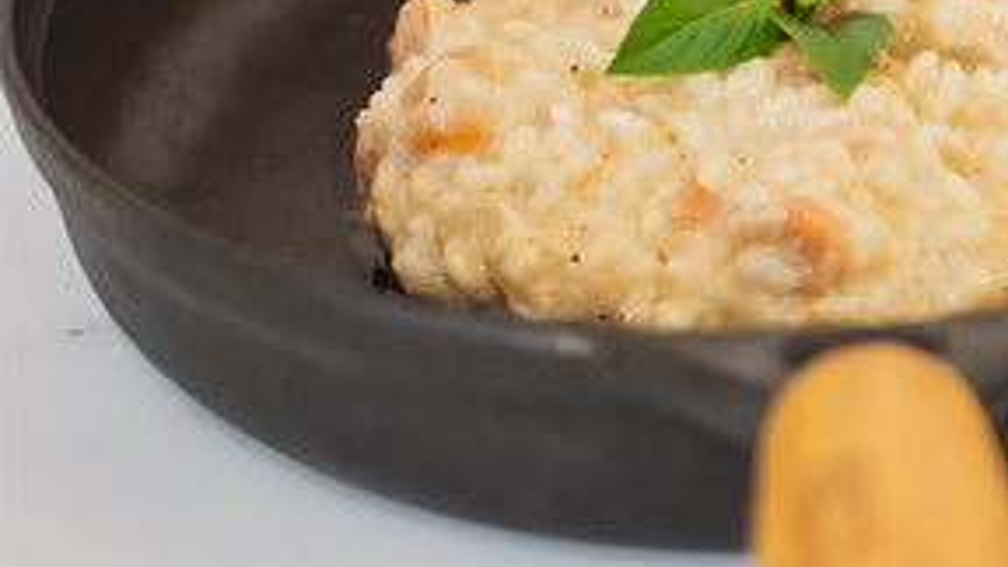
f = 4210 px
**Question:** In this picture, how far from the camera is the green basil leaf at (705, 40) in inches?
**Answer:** Estimated at 28.0 in.

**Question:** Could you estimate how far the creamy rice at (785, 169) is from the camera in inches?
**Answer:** It's 26.9 in away.

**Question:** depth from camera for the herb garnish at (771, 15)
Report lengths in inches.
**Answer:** About 28.2 in.

